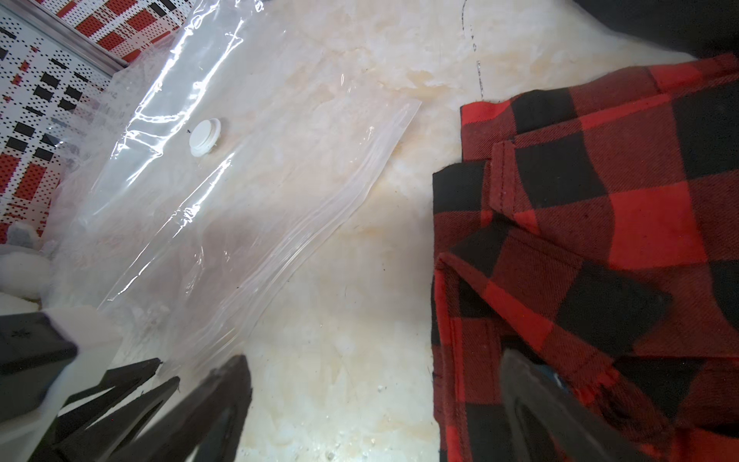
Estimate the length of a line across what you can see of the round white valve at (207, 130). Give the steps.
Actual size ~ 5.9 cm
Opposite edges: (191, 152), (217, 119)
Apparent size = sqrt((217 - 191)**2 + (152 - 119)**2) = 42 px
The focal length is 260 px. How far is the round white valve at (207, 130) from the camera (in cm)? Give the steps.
Distance from the camera = focal length * actual size / apparent size = 260 * 5.9 / 42 = 36.5 cm
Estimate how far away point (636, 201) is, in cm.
13.4
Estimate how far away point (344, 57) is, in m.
0.308
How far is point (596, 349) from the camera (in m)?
0.126
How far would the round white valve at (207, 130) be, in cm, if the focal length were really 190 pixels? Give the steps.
Distance from the camera = focal length * actual size / apparent size = 190 * 5.9 / 42 = 26.7 cm
